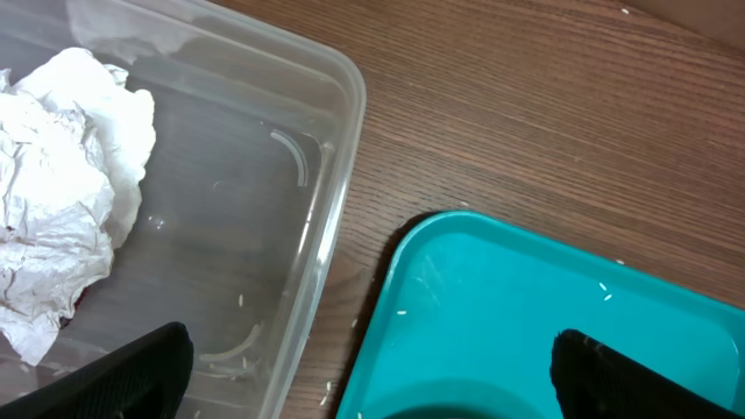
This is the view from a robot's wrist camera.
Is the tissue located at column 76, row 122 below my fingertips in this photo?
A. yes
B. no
B
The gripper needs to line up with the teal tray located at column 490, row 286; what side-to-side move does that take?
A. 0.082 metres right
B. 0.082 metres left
A
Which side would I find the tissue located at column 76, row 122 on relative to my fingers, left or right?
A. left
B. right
A
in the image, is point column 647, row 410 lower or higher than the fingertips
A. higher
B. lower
B
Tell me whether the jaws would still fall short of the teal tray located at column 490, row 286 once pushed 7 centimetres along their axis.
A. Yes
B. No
A
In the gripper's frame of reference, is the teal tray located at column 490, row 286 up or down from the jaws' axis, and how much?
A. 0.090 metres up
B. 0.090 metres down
B
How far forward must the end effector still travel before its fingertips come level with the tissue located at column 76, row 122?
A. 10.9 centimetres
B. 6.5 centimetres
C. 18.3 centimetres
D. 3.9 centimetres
A
